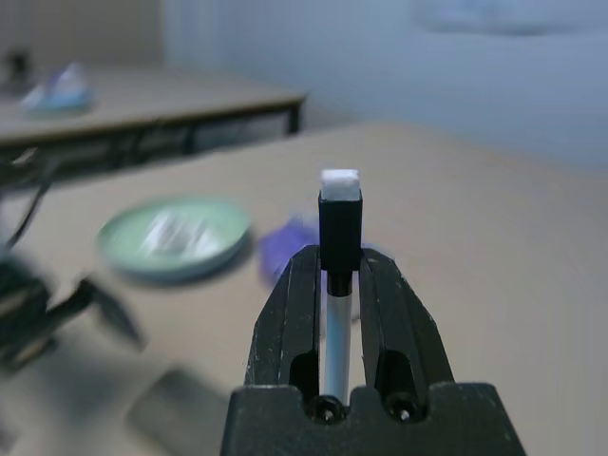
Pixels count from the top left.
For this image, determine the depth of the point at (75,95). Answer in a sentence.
The depth of the point at (75,95) is 45.3 in.
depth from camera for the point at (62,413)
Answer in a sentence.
The camera's distance to the point at (62,413) comes out to 11.4 in.
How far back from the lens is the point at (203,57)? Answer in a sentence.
The camera sees the point at (203,57) at a depth of 94.5 in.
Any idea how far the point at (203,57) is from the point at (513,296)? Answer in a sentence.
distance from the point at (203,57) to the point at (513,296) is roughly 96.7 in
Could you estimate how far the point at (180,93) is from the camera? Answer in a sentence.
The estimated depth of the point at (180,93) from the camera is 57.1 in.
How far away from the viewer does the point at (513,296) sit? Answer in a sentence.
From where the picture was taken, the point at (513,296) is about 17.2 in away.
